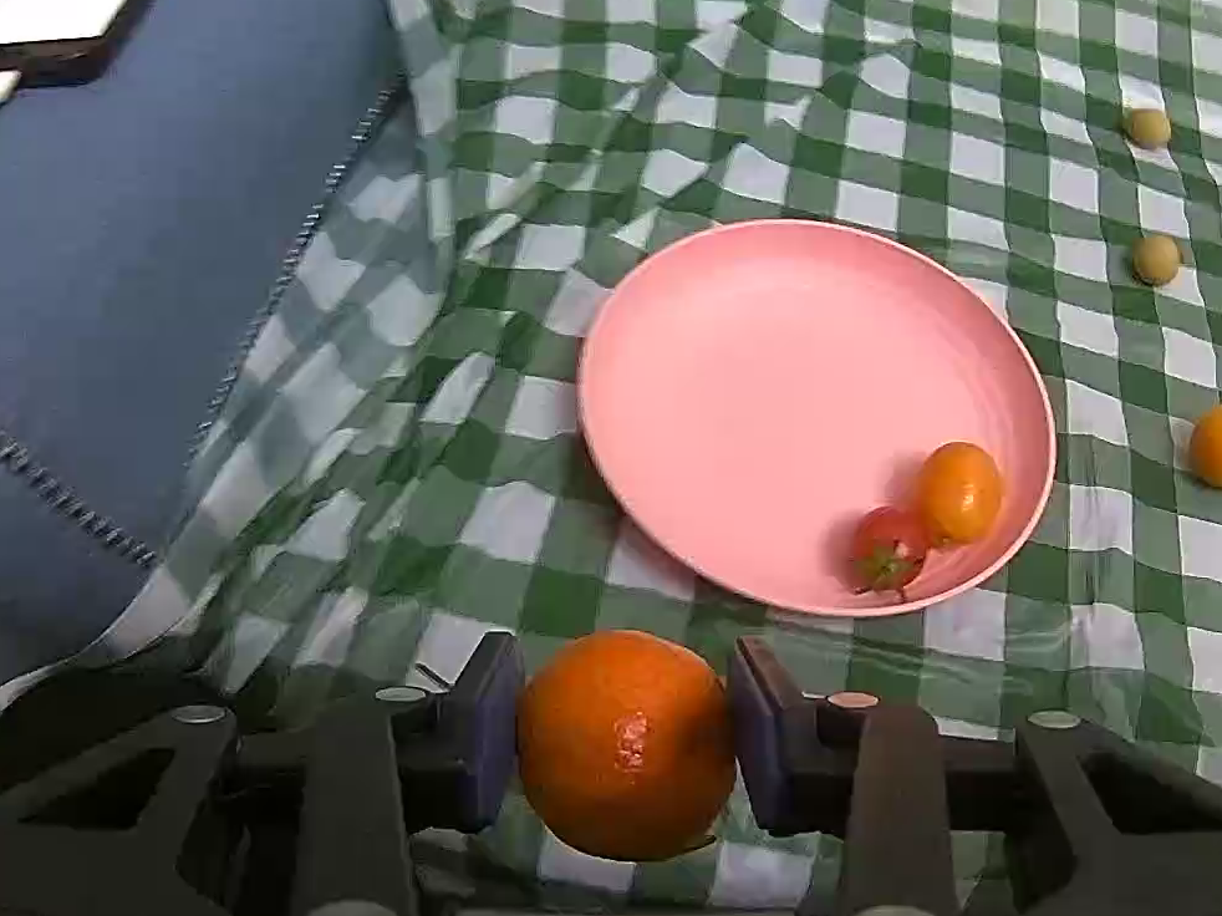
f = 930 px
In the camera image, which way should you move to go from the orange fruit seen at [624, 727] toward the phone seen at [56, 19], right or left?

left

Which side should I shove the phone seen at [56, 19] from, left or right, so it slides out of the frame across the closer side edge?

right

Leaving out the nearer of the orange fruit seen at [624, 727] and the phone seen at [56, 19] to the camera, is the phone seen at [56, 19] the one left?

yes

